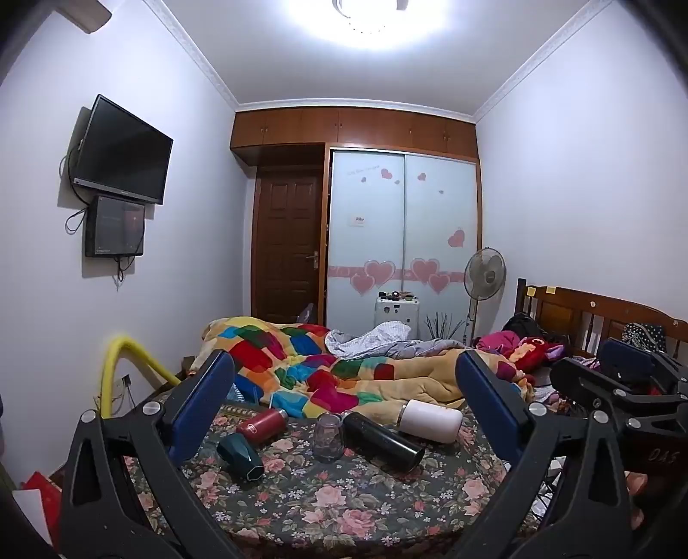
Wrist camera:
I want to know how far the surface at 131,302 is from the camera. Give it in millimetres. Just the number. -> 1139
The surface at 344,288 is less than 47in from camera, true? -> no
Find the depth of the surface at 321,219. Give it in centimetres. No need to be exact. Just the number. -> 236
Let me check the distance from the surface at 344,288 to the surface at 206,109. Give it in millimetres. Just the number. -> 2079
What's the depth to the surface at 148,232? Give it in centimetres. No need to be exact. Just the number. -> 129
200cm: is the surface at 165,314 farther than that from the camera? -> no
